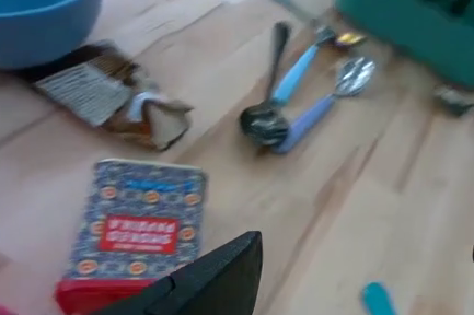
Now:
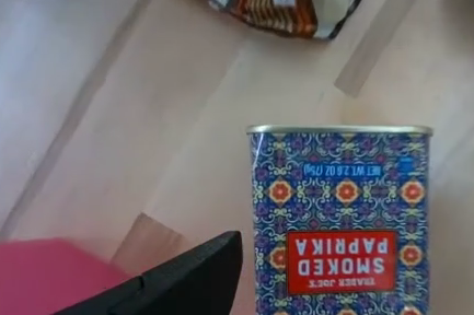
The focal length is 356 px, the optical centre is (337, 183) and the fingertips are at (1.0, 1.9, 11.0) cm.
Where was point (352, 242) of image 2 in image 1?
[151, 224]
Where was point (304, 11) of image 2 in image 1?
[148, 128]
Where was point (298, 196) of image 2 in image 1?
[120, 196]
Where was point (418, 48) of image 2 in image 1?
[217, 161]
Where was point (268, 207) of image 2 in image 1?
[99, 199]
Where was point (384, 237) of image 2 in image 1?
[172, 223]
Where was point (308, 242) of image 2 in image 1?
[120, 221]
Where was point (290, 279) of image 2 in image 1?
[102, 241]
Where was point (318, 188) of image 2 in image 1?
[134, 193]
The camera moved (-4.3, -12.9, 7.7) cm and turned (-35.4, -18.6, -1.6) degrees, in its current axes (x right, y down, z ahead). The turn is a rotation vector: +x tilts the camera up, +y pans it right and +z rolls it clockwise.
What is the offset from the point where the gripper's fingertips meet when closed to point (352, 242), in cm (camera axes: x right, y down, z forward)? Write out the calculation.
Same point in image 1: (151, 224)
Lens distortion: small
Without the rotation = (151, 224) rotated by (35.4, 18.6, 1.6) degrees = (272, -10)
Parallax in y = -10 - 242 = -252 px
Pixels from centre = -10 - 183 = -193 px
Depth = (focal length · move down - pixels from centre · move ahead) / parallax = (356 · (-12.9) - (-193) · 7.7) / (-252) = (-4592.4 - (-1486.1)) / (-252) = -3106.3 / (-252) = 12.3 cm
Right of the camera = (x - centre x) · depth / focal length = (352 - 337) · 12.3 / 356 = 0.5 cm
Down from the camera = (y - centre y) · depth / focal length = (242 - 183) · 12.3 / 356 = 2.0 cm
From the fingertips = (right, down, depth) - fingertips = (0.5, 2.0, 12.3) - (1.0, 1.9, 11.0) = (-0.5, 0.1, 1.3) cm
Would closing now pinch that exact spot? maybe
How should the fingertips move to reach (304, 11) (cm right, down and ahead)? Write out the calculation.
Same point in image 1: (148, 128)
Lens distortion: small
Without the rotation = (148, 128) rotated by (35.4, 18.6, 1.6) degrees = (248, -140)
Parallax in y = -140 - 11 = -151 px
Pixels from centre = -140 - 183 = -323 px
Depth = (focal length · move down - pixels from centre · move ahead) / parallax = (356 · (-12.9) - (-323) · 7.7) / (-151) = (-4592.4 - (-2487.1)) / (-151) = -2105.3 / (-151) = 13.9 cm
Right of the camera = (x - centre x) · depth / focal length = (304 - 337) · 13.9 / 356 = -1.3 cm
Down from the camera = (y - centre y) · depth / focal length = (11 - 183) · 13.9 / 356 = -6.7 cm
From the fingertips = (right, down, depth) - fingertips = (-1.3, -6.7, 13.9) - (1.0, 1.9, 11.0) = (-2.3, -8.6, 2.9) cm
Would closing now pinch that exact spot? no
